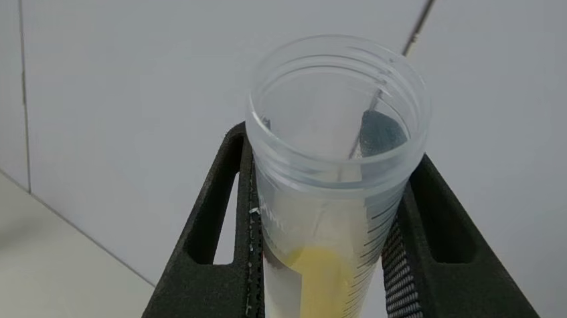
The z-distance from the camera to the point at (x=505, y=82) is 27.4 cm.
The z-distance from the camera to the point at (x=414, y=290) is 8.1 cm.
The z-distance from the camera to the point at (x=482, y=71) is 27.7 cm.
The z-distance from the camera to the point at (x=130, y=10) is 39.8 cm.
